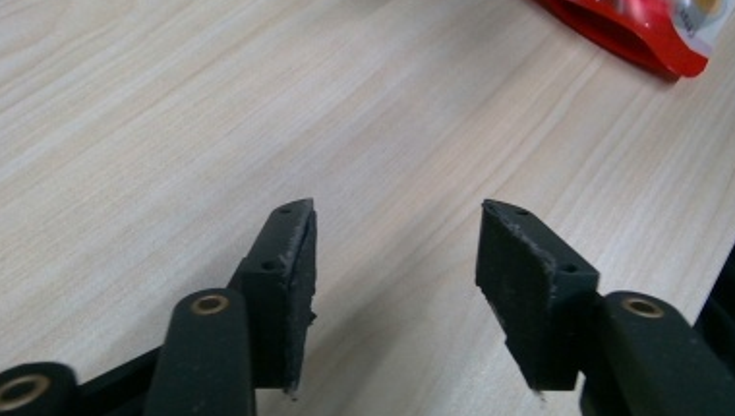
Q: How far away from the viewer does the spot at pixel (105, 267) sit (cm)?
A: 12.6
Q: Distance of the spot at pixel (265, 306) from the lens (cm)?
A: 7.2
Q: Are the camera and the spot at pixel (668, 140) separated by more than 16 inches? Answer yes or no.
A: No.
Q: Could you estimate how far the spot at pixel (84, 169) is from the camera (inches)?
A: 5.4
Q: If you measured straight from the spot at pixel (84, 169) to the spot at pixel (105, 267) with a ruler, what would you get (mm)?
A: 36
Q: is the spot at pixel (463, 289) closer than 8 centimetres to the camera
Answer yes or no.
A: No.
